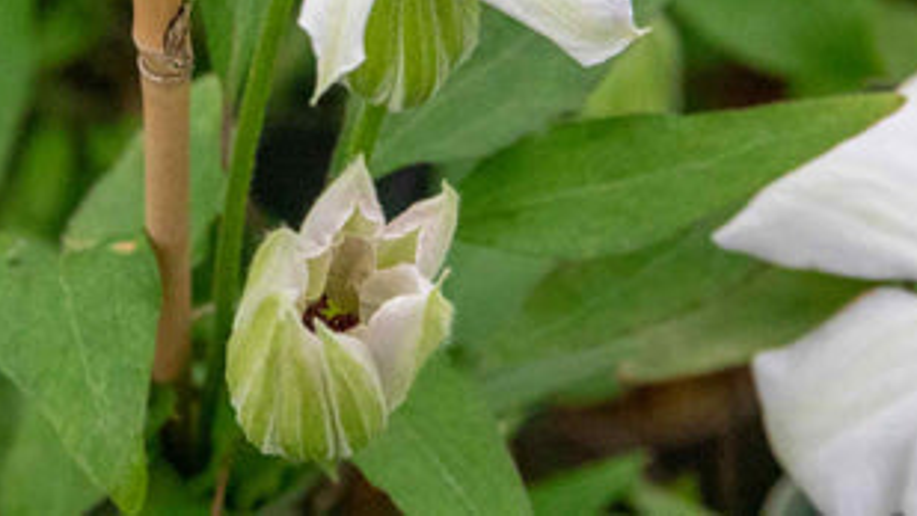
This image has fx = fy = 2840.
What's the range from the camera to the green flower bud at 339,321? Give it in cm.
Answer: 43.8 cm.
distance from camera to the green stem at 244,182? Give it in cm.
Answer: 46.6 cm.
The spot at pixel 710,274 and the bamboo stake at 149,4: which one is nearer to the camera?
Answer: The bamboo stake at 149,4.
